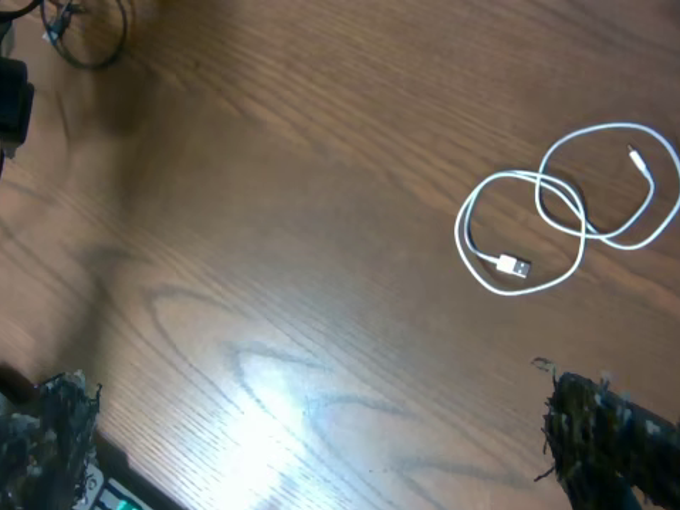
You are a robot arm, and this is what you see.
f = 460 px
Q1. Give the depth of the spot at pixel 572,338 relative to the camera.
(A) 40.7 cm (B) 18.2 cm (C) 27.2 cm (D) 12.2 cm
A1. A

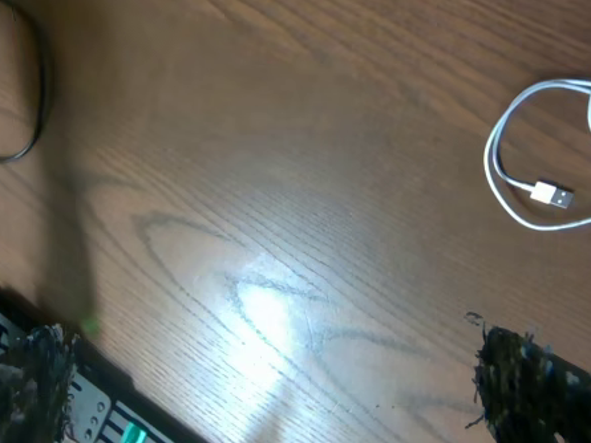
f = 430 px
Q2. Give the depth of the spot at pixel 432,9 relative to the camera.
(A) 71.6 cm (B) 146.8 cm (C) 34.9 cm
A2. C

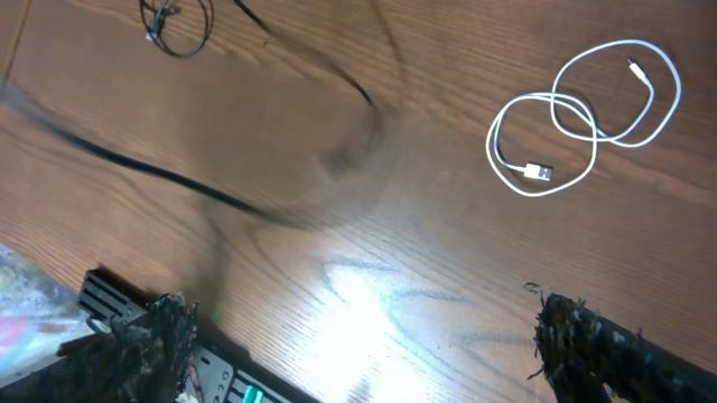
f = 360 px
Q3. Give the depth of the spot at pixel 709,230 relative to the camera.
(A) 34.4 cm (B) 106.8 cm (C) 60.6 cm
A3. A

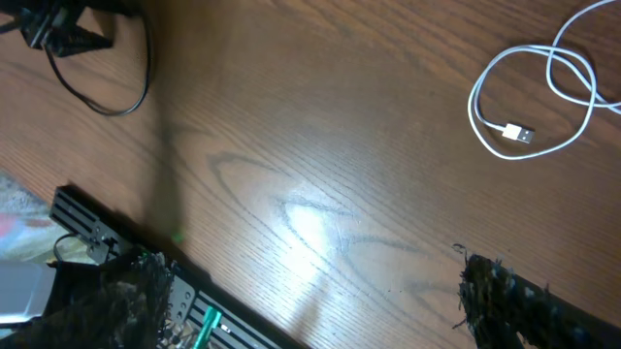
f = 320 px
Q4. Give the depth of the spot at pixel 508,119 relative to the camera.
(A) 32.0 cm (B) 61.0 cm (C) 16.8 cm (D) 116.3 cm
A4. A

